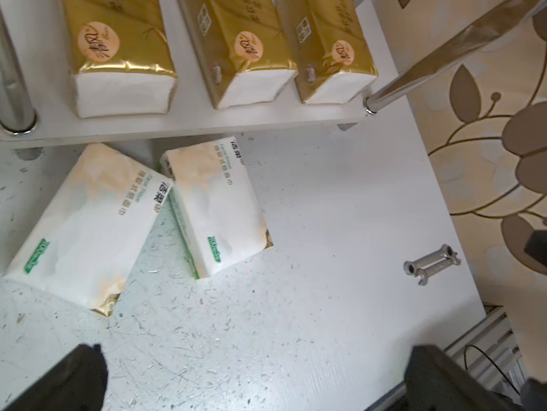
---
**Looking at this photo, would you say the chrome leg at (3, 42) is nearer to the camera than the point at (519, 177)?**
Yes.

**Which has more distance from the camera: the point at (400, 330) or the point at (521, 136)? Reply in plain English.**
Ranking the point at (521, 136) and the point at (400, 330) by depth, the farther comes out as the point at (521, 136).

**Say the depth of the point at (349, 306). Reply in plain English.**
The camera sees the point at (349, 306) at a depth of 482 mm.

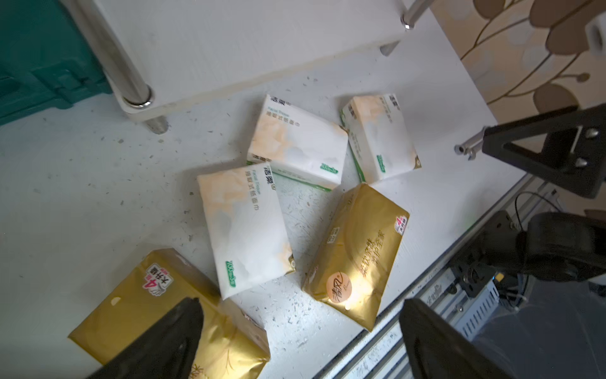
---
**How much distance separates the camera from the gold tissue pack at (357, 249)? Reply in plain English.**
The gold tissue pack at (357, 249) lies at roughly 259 mm from the camera.

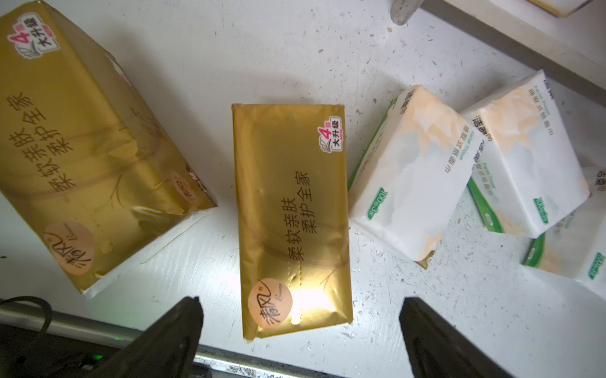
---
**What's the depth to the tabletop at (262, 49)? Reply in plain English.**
The image puts the tabletop at (262, 49) at a depth of 218 mm.

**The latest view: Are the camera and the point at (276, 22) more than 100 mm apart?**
Yes.

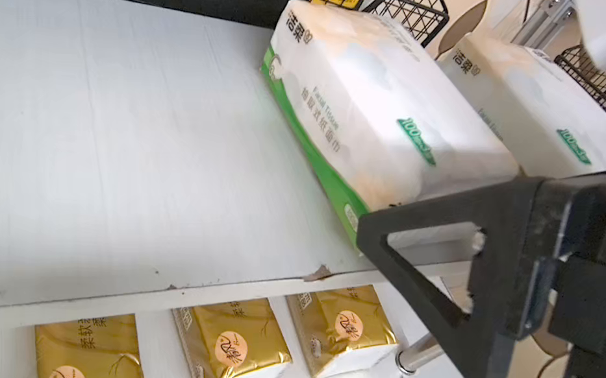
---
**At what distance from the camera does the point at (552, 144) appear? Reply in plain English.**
By my estimate, the point at (552, 144) is 287 mm from the camera.

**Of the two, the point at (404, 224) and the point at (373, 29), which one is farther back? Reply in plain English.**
Measured from the camera, the farther of the point at (404, 224) and the point at (373, 29) is the point at (373, 29).

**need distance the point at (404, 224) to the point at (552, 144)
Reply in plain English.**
In the real scene, the point at (404, 224) and the point at (552, 144) are separated by 157 mm, point to point.

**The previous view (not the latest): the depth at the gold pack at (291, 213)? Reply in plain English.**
Relative to the camera, the gold pack at (291, 213) sits at a depth of 147 mm.

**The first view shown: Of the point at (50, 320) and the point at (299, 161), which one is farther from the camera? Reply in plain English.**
Of the pair the point at (299, 161) and the point at (50, 320), the one farther out is the point at (299, 161).

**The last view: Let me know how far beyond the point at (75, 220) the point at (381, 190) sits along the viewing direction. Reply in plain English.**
From the camera, the point at (381, 190) is more distant than the point at (75, 220) by 38 mm.

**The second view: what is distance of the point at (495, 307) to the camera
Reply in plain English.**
The distance between the lens and the point at (495, 307) is 387 mm.

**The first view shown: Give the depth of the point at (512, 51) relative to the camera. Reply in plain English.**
Looking through the camera, the point at (512, 51) is about 592 mm away.

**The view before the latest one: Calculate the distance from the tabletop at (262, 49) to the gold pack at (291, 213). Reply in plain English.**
A string stretched from the tabletop at (262, 49) to the gold pack at (291, 213) would measure 170 mm.

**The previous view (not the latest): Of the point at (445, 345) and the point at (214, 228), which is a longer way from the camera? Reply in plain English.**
Ranking the point at (445, 345) and the point at (214, 228) by depth, the farther comes out as the point at (214, 228).

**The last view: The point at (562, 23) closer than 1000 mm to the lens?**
Yes.

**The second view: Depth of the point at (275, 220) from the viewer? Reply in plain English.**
The distance from the camera to the point at (275, 220) comes out to 259 mm.

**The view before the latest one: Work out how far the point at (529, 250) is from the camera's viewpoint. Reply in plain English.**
The z-distance from the camera to the point at (529, 250) is 270 mm.

